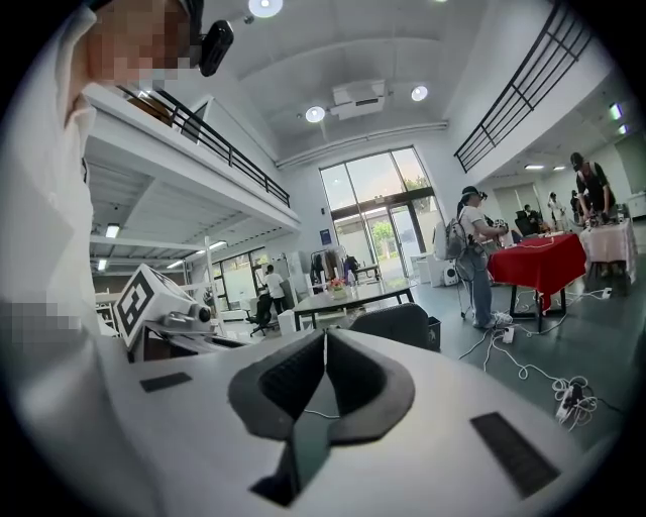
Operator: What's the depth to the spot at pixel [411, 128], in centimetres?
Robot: 375.8 centimetres
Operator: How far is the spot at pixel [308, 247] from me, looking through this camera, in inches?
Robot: 189.1 inches
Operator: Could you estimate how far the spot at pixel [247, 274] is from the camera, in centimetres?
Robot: 537.7 centimetres
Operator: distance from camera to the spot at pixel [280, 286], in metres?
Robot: 3.914 metres
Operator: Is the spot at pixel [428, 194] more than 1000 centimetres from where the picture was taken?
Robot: no
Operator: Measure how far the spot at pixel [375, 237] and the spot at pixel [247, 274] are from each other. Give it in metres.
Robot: 4.770 metres
